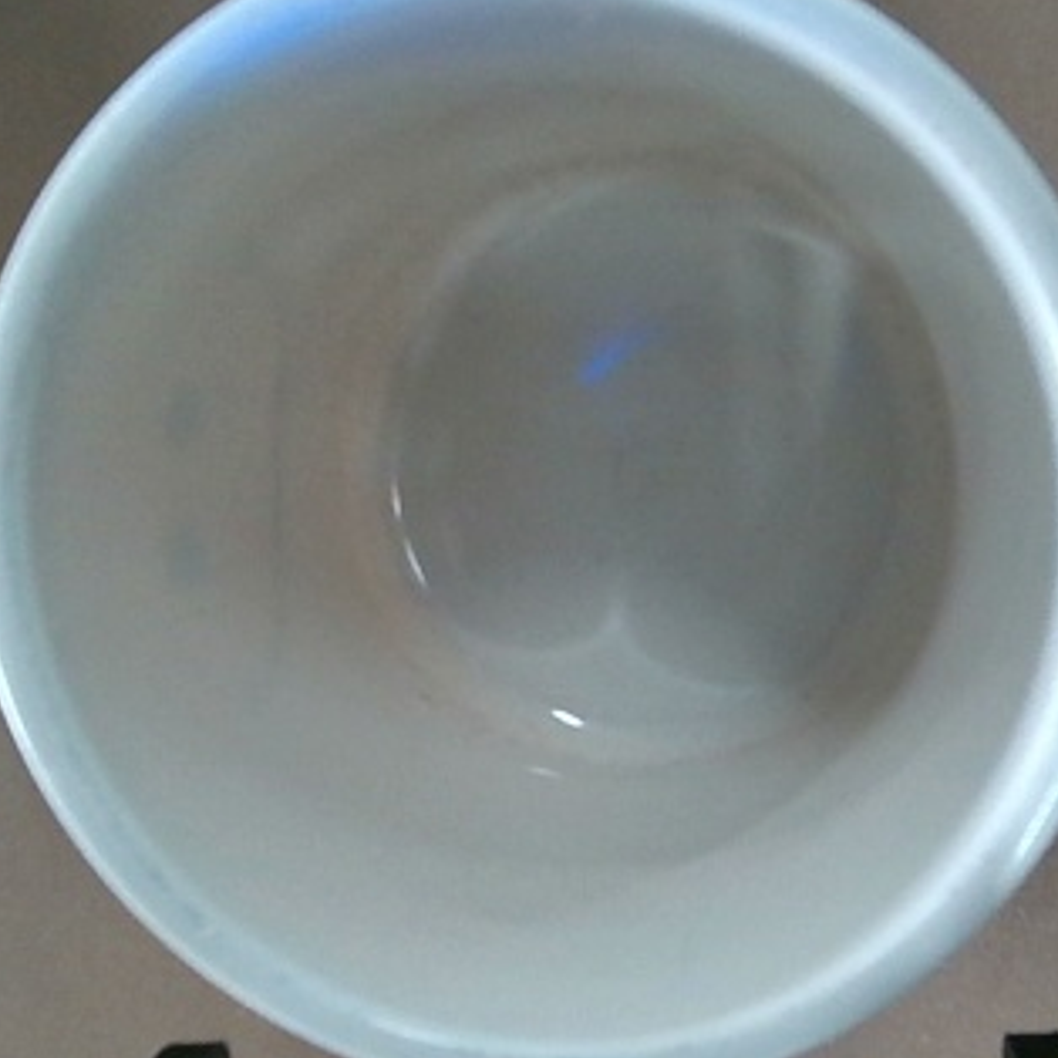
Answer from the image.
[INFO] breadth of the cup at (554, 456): 10 cm
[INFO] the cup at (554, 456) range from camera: 19 cm
